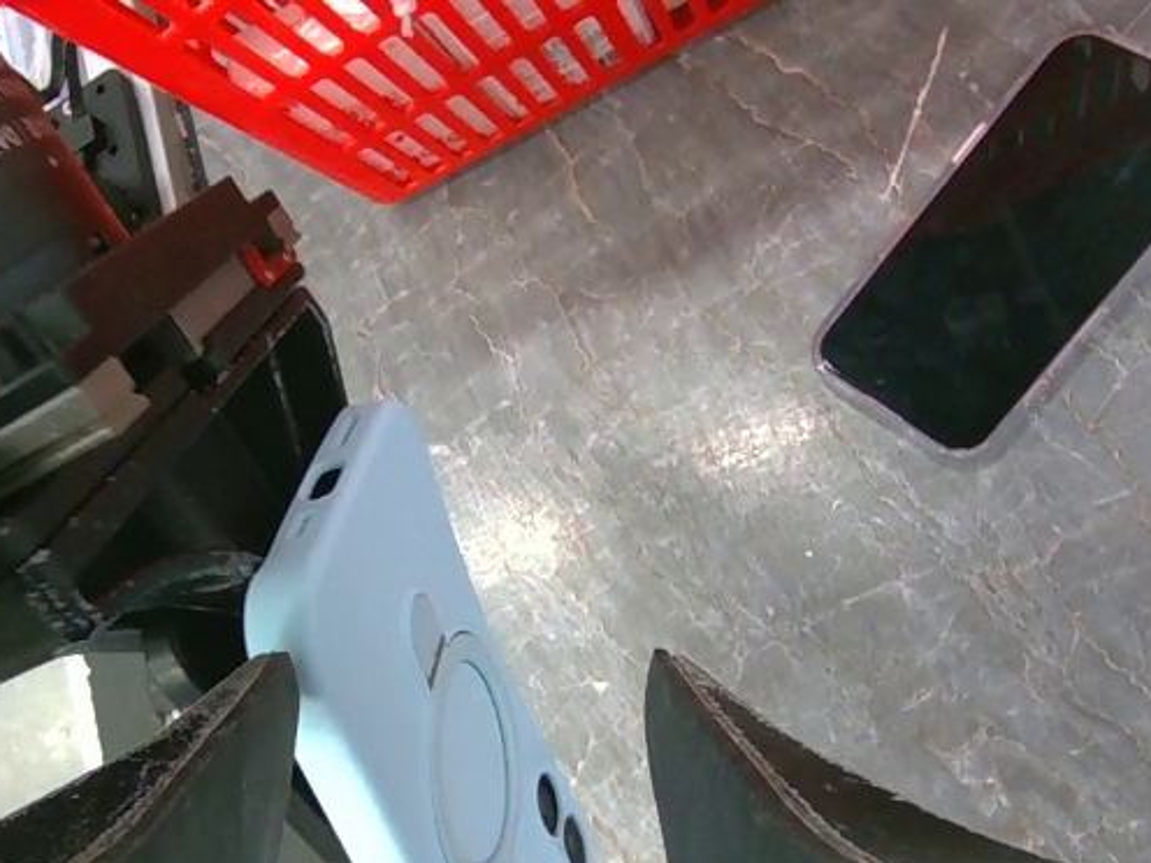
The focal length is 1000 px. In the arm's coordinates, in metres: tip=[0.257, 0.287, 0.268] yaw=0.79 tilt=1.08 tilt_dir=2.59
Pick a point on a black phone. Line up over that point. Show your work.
Black phone: at (1112, 133)
Spot straight below the gripper: (740, 696)
Gap right in the image ≈ 0.139 m
Gap up in the image ≈ 0.192 m
Image right, in the arm's axes = (cos(yaw), sin(yaw)) = (cos(0.79), sin(0.79)) = (0.704, 0.710)
Image up, in the arm's axes = (-sin(yaw), cos(yaw)) = (-0.710, 0.704)
Move = gap right × image right + gap up × image up = 0.139 × (0.704, 0.710) + 0.192 × (-0.710, 0.704) = (-0.038, 0.234) m
Target = tip + move = (0.257, 0.287) + (-0.038, 0.234) = (0.219, 0.521) m
Distance to move = √((-0.038)² + 0.234²) = 0.237 m
Lined up already (within 0.02 m)? 0.237 ≥ 0.02, so no
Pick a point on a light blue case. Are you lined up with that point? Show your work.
Light blue case: at (360, 592)
Spot straight below the gripper: (740, 696)
Gap right in the image ≈ -0.024 m
Gap up in the image ≈ 0.014 m
Image right, in the arm's axes = (cos(yaw), sin(yaw)) = (cos(0.79), sin(0.79)) = (0.704, 0.710)
Image up, in the arm's axes = (-sin(yaw), cos(yaw)) = (-0.710, 0.704)
Move = gap right × image right + gap up × image up = -0.024 × (0.704, 0.710) + 0.014 × (-0.710, 0.704) = (-0.027, -0.007) m
Target = tip + move = (0.257, 0.287) + (-0.027, -0.007) = (0.230, 0.280) m
Distance to move = √((-0.027)² + (-0.007)²) = 0.028 m
Lined up (within 0.02 m)? 0.028 ≥ 0.02, so no
